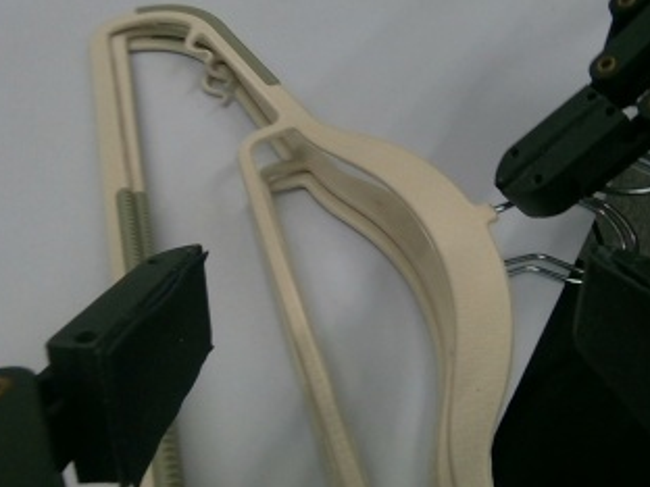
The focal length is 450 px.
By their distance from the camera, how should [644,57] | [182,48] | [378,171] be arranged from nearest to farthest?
[644,57] → [378,171] → [182,48]

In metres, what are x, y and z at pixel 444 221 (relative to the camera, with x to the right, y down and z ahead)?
(0.041, -0.008, 0.153)

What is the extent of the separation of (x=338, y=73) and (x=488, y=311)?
0.172 meters

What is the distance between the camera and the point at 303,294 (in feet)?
0.597

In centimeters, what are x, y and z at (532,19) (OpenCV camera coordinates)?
(13.6, -14.7, 28.8)

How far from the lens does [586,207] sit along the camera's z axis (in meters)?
0.204

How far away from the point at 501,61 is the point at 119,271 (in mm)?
236

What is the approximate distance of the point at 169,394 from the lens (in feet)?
0.274

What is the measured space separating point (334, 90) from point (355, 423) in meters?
0.174

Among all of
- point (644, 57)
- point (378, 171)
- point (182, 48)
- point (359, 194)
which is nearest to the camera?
point (644, 57)

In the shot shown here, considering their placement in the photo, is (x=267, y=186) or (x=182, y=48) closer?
(x=267, y=186)

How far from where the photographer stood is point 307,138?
207mm

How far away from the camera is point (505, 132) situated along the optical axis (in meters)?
0.232

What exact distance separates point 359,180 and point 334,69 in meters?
0.093

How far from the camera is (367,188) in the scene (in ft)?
0.652

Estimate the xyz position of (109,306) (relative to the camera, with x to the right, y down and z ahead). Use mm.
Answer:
(-35, 10, 76)

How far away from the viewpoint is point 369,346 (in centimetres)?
17.0

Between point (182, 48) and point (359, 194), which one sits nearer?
point (359, 194)

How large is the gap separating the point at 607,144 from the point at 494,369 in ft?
0.250

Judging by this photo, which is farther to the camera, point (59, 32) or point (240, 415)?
point (59, 32)

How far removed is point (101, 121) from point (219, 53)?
0.075 meters

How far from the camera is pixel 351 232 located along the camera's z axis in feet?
0.651

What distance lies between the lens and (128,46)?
0.869 feet
